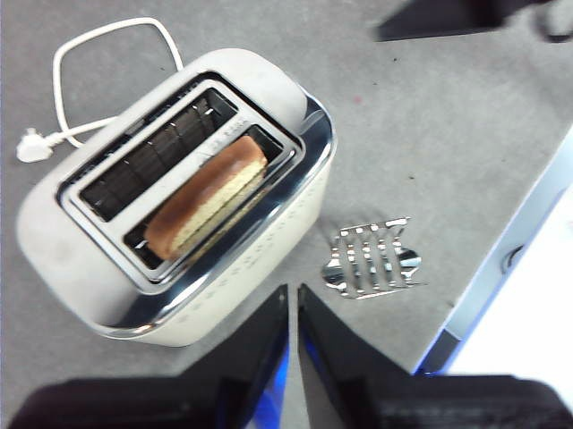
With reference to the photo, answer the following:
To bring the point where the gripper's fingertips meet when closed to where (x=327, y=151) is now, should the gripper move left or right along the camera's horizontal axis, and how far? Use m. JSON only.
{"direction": "right", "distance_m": 0.028}

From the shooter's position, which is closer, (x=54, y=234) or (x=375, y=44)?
(x=54, y=234)

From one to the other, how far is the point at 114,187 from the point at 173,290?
111 mm

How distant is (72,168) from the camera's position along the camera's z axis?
1.025ft

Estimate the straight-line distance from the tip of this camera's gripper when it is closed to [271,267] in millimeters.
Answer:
315

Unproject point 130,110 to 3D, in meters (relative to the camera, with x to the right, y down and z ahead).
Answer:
(-0.133, -0.086, 0.334)

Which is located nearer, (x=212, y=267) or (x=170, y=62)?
(x=212, y=267)

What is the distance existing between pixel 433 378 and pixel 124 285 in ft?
0.875

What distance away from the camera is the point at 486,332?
1.518ft

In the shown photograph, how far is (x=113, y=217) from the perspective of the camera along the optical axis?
313 millimetres

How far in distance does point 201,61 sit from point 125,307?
0.212 m

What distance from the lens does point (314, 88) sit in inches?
22.33

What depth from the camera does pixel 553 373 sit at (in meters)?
0.446

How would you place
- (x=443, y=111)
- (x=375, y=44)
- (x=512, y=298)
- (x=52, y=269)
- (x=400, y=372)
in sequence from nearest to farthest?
(x=400, y=372), (x=52, y=269), (x=512, y=298), (x=443, y=111), (x=375, y=44)

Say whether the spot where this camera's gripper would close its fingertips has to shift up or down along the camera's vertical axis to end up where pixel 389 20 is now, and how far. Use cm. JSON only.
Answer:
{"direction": "up", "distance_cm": 15.8}

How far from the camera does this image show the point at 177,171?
1.041 ft

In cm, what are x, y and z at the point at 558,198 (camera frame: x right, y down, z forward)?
(33.8, -2.1, 52.2)

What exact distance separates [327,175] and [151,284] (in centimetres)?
17.7

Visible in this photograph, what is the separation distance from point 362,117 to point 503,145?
0.190 meters

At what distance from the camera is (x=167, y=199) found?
0.312m

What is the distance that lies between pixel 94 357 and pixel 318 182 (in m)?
0.314

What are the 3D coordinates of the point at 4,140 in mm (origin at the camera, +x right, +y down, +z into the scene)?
(-376, -97, 532)

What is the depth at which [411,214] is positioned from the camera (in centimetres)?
50.7

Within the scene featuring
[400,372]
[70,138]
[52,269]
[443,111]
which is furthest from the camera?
[443,111]

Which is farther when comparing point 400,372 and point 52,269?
point 52,269

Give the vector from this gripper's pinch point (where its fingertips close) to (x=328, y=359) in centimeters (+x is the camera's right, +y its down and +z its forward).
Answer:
(0.7, 0.3, -4.9)

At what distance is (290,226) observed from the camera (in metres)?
0.373
